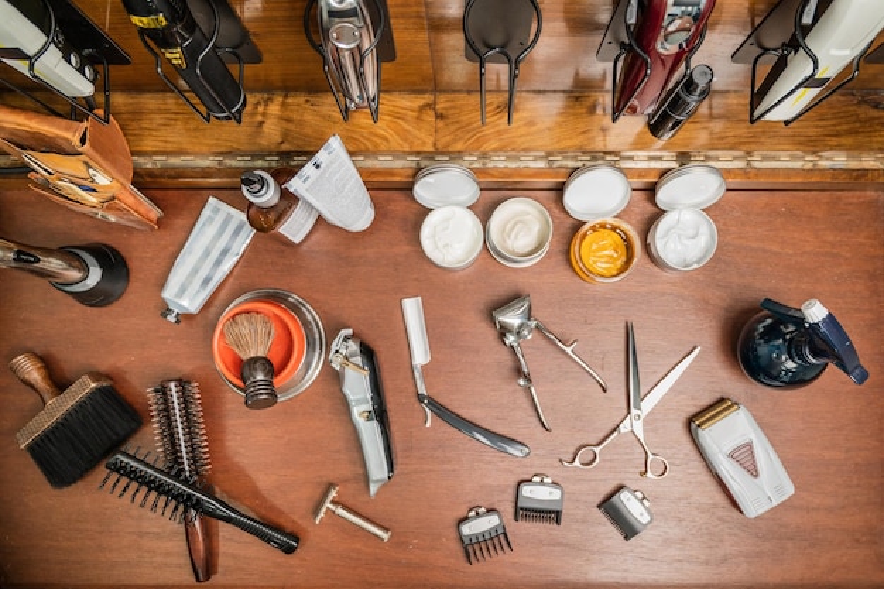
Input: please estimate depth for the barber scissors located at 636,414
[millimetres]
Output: Maybe 830 millimetres.
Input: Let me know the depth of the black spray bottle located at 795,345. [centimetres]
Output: It's roughly 77.8 centimetres from the lens.
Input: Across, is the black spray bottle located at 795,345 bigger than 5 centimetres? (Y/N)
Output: Y
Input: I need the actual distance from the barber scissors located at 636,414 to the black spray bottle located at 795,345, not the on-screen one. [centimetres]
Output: I'd say 17.8 centimetres.
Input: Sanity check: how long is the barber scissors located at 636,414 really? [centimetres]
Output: I make the barber scissors located at 636,414 about 17.4 centimetres.
